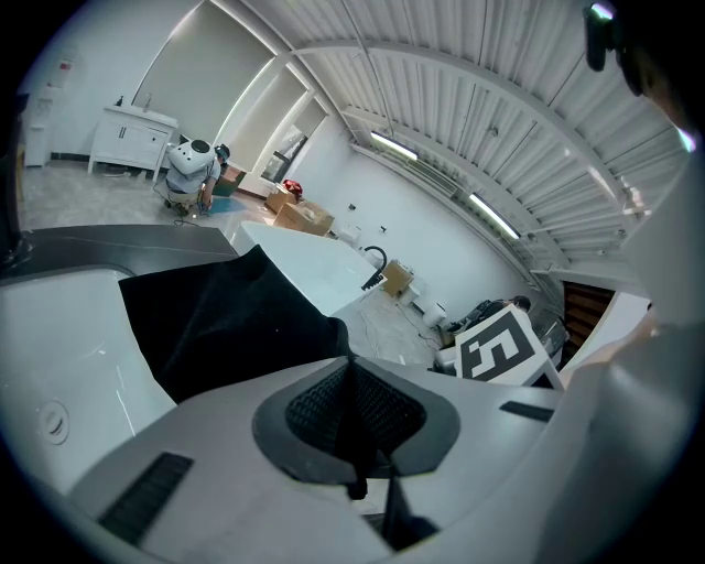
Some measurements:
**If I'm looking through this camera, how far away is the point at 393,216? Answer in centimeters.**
422.9 cm

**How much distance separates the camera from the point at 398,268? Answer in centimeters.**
371.6 cm

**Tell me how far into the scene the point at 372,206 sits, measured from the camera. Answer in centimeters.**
438.9 cm

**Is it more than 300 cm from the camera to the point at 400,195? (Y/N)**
Y

